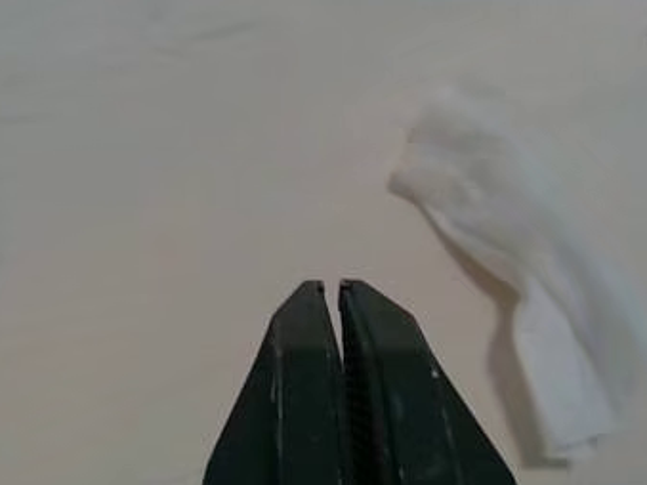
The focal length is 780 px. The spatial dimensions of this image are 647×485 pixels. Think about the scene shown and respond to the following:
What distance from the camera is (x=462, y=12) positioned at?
25.6 centimetres

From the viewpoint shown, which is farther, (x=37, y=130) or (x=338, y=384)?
(x=37, y=130)

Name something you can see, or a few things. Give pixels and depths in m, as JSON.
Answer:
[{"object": "crumpled tissue", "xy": [518, 262], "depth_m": 0.195}]

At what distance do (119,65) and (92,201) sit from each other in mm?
59

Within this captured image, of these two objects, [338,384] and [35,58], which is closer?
[338,384]

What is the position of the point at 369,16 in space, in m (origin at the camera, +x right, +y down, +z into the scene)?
(0.015, -0.077, 0.260)

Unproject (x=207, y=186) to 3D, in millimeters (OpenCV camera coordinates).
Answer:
(-34, -17, 224)

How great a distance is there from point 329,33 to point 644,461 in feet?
0.52

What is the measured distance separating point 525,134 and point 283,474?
0.17 metres

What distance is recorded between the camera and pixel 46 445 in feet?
0.60

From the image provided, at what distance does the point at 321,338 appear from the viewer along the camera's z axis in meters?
0.09

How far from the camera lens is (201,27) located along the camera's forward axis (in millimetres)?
265

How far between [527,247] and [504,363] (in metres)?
0.03

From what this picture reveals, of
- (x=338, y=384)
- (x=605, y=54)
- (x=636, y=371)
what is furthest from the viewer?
(x=605, y=54)

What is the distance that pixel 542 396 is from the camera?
176 millimetres

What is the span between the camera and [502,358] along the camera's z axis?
188mm

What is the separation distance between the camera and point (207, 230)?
21.5cm

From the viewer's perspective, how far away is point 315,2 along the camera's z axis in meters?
0.27
